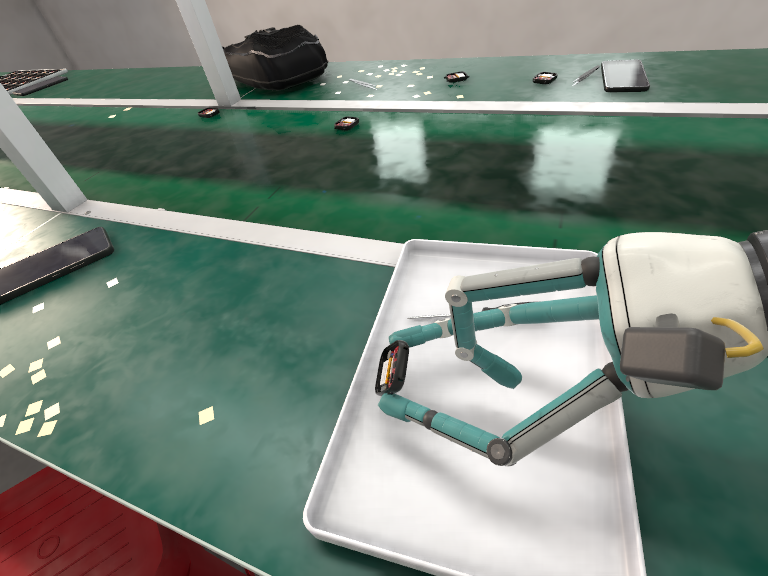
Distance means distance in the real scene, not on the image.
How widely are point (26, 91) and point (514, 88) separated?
60.31 inches

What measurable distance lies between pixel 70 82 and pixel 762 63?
187.7 centimetres

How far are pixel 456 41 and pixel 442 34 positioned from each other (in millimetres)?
92

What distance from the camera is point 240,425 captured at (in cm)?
33.6

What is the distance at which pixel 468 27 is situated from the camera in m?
2.25

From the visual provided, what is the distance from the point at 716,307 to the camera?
0.546ft

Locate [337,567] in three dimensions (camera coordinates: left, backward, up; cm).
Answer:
(3.0, -25.5, -17.9)

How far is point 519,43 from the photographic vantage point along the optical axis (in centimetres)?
221.7

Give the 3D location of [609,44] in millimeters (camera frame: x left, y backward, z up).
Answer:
(-1174, -2075, 1268)

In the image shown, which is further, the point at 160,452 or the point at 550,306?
the point at 160,452

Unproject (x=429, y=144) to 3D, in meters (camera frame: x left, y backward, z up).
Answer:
(-0.077, -0.674, 0.243)

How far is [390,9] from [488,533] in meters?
2.75

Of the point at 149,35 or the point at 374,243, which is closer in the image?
the point at 374,243

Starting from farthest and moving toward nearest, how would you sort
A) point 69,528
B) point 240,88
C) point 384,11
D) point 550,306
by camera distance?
point 384,11 > point 240,88 > point 69,528 > point 550,306

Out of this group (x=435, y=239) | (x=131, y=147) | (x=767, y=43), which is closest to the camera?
(x=435, y=239)

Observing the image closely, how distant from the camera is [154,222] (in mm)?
596

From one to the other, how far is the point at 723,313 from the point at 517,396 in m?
0.17

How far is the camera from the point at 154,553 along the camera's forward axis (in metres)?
0.55

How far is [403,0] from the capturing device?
2.28 metres

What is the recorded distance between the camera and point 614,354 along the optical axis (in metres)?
0.19

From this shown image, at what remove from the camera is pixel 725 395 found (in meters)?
0.30

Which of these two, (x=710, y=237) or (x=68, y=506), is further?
(x=68, y=506)

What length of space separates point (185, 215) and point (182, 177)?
0.15 m
